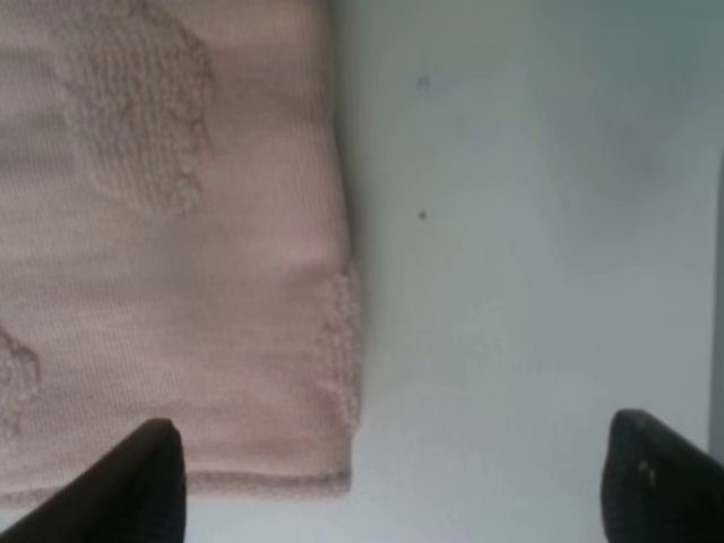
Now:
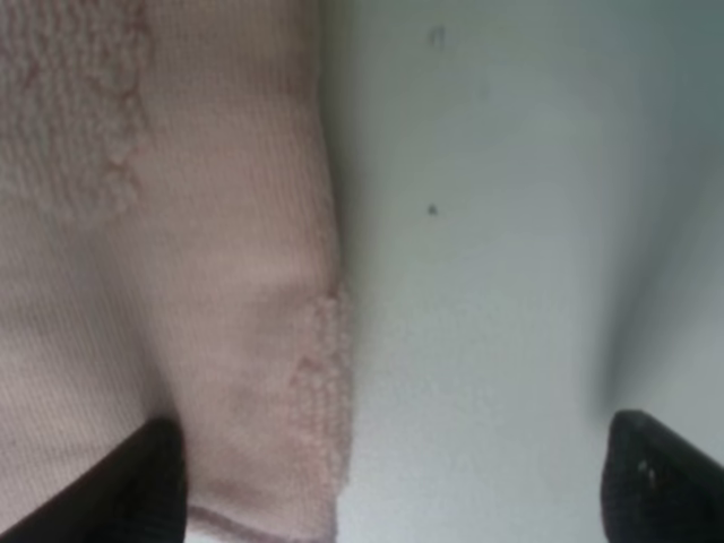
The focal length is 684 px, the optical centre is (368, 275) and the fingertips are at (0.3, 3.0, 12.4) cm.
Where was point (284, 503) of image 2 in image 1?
[317, 444]
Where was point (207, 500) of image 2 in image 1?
[240, 461]
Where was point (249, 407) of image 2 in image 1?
[282, 366]
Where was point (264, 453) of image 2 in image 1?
[297, 403]
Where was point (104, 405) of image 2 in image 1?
[163, 370]
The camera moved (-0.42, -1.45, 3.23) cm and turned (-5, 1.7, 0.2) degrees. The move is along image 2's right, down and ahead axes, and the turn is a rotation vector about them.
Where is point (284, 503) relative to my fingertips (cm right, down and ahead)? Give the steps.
Match in image 1: (317, 444)
Lens distortion: small
Corrected for the turn = (317, 444) rotated by (5, -1.7, -0.2) degrees = (298, 382)
Parallax in y = 382 - 503 = -121 px
Pixels from centre = 382 - 275 = 107 px
Depth = (focal length * move down - pixels from centre * move ahead) / parallax = (684 * (-1.45) - 107 * 3.23) / (-121) = (-991.8 - 345.61) / (-121) = -1337.41 / (-121) = 11.1 cm
Right of the camera = (x - centre x) * depth / focal length = (284 - 368) * 11.1 / 684 = -1.4 cm
Down from the camera = (y - centre y) * depth / focal length = (503 - 275) * 11.1 / 684 = 3.7 cm
Offset = (right, down, depth) - fingertips = (-1.4, 3.7, 11.1) - (0.3, 3.0, 12.4) = (-1.7, 0.7, -1.3) cm
Between the fingers? yes
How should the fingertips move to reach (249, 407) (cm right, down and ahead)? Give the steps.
Match in image 1: (282, 366)
Lens distortion: small
Corrected for the turn = (282, 366) rotated by (5, -1.7, -0.2) degrees = (262, 306)
Parallax in y = 306 - 407 = -101 px
Pixels from centre = 306 - 275 = 31 px
Depth = (focal length * move down - pixels from centre * move ahead) / parallax = (684 * (-1.45) - 31 * 3.23) / (-101) = (-991.8 - 100.13) / (-101) = -1091.93 / (-101) = 10.8 cm
Right of the camera = (x - centre x) * depth / focal length = (249 - 368) * 10.8 / 684 = -1.9 cm
Down from the camera = (y - centre y) * depth / focal length = (407 - 275) * 10.8 / 684 = 2.1 cm
Offset = (right, down, depth) - fingertips = (-1.9, 2.1, 10.8) - (0.3, 3.0, 12.4) = (-2.2, -0.9, -1.6) cm
Between the fingers? maybe
